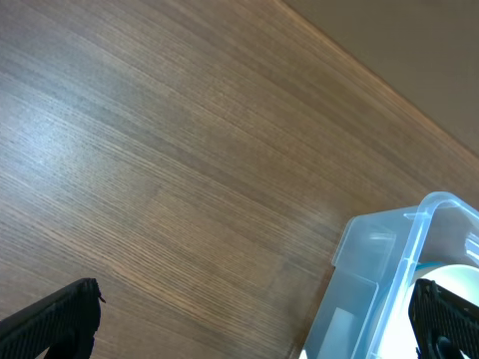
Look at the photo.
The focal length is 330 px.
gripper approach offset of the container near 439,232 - 20.9 cm
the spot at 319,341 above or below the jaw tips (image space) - below
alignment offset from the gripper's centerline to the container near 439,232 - right by 19.1 cm / down by 12.6 cm
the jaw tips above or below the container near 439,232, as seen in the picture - below
